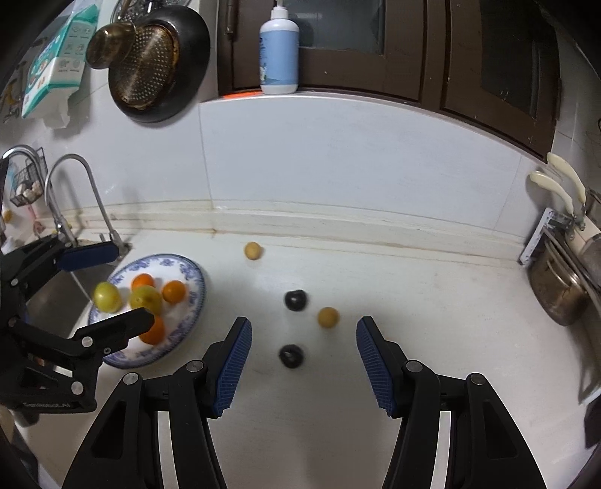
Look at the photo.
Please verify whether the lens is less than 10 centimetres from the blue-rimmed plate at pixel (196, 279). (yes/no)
no
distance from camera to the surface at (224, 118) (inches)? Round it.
12 inches
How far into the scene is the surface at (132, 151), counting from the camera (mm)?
335 millimetres
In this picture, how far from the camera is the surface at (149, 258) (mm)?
350 millimetres
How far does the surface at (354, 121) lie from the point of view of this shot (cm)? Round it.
29 centimetres
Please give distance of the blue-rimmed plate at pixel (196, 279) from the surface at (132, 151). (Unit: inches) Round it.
12 inches
